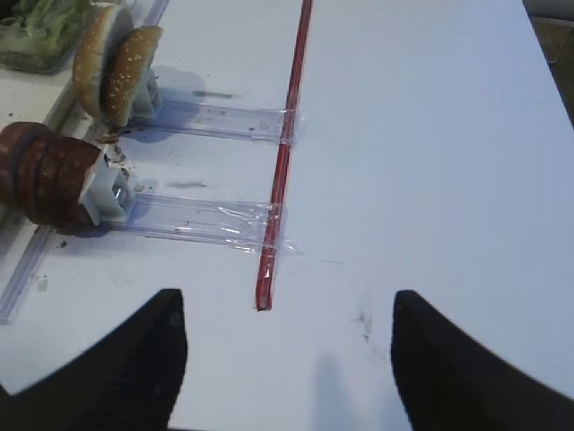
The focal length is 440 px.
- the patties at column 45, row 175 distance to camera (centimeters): 28
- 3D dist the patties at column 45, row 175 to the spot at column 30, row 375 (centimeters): 12
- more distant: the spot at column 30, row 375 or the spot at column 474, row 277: spot at column 474, row 277
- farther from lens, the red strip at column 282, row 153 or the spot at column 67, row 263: red strip at column 282, row 153
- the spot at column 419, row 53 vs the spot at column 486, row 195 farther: spot at column 419, row 53
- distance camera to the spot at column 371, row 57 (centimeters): 46
